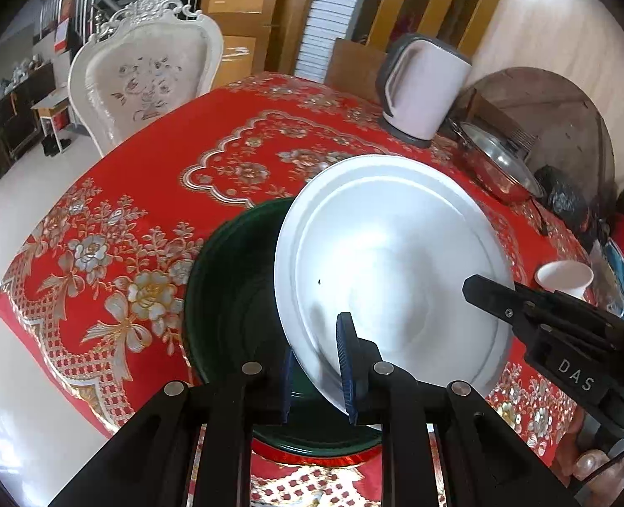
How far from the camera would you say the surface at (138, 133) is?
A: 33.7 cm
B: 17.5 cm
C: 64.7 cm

A: 33.7 cm

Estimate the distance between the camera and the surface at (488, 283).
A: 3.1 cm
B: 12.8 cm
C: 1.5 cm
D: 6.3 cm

B: 12.8 cm

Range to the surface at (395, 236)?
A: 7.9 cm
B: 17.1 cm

B: 17.1 cm

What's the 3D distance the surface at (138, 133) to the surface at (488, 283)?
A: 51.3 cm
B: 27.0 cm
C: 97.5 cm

A: 51.3 cm

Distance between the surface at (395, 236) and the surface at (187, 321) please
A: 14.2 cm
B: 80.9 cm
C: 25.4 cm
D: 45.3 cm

A: 14.2 cm

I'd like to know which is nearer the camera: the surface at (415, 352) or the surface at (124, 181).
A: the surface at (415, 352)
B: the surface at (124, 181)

A: the surface at (415, 352)

